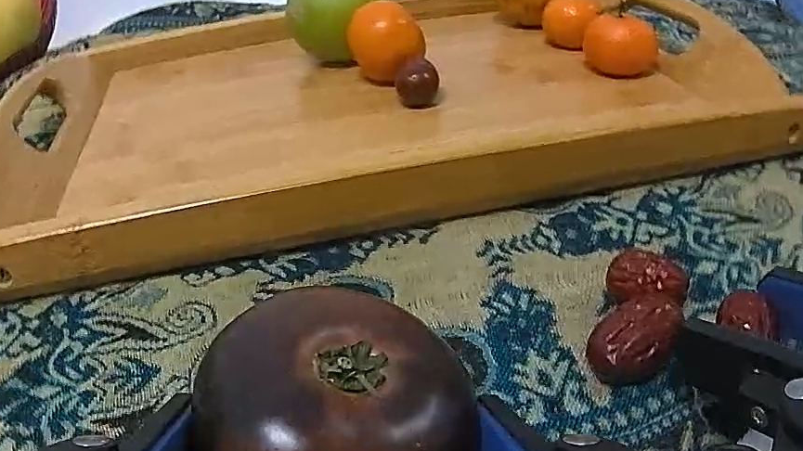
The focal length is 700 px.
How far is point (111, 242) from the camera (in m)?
0.227
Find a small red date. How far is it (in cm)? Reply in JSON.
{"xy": [629, 343], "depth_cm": 17.6}
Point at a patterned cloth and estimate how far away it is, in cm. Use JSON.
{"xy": [506, 285], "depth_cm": 22.1}
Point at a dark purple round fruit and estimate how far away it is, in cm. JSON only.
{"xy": [335, 415], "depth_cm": 12.7}
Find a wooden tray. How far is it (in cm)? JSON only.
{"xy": [212, 142], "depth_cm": 31.2}
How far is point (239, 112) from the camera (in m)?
0.340
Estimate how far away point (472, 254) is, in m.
0.234
